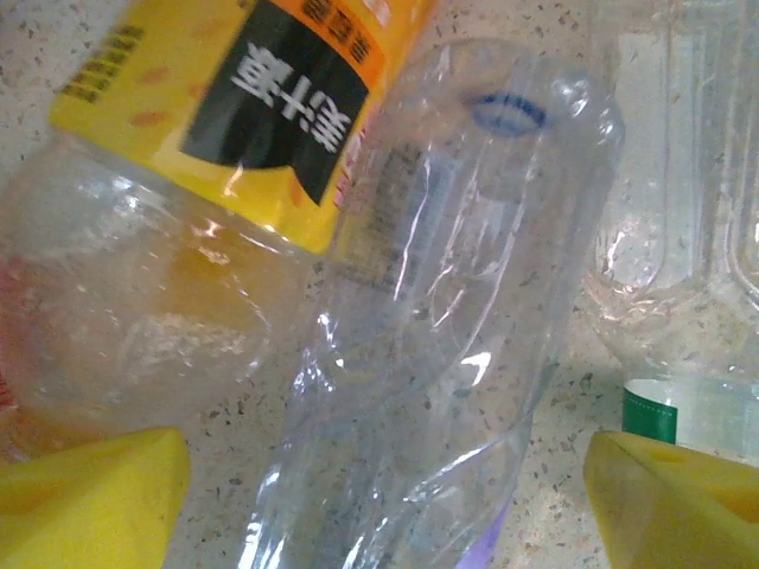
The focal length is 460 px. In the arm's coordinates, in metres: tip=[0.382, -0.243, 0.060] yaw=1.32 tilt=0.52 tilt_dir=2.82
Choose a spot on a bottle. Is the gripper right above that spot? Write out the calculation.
Bottle: at (670, 296)
Going straight down, the gripper lands at: (380, 404)
Offset right in the image: about 0.090 m
Offset up in the image: about 0.032 m
Image right, in the arm's axes = (cos(yaw), sin(yaw)) = (cos(1.32), sin(1.32)) = (0.248, 0.969)
Image up, in the arm's axes = (-sin(yaw), cos(yaw)) = (-0.969, 0.248)
Move = offset right * image right + offset up * image up = 0.090 * (0.248, 0.969) + 0.032 * (-0.969, 0.248) = (-0.009, 0.095) m
Goal = tip + move = (0.382, -0.243) + (-0.009, 0.095) = (0.373, -0.148) m
Distance to move = sqrt((-0.009)^2 + 0.095^2) = 0.095 m
Lined up (within 0.02 m)? 0.095 >= 0.02, so no
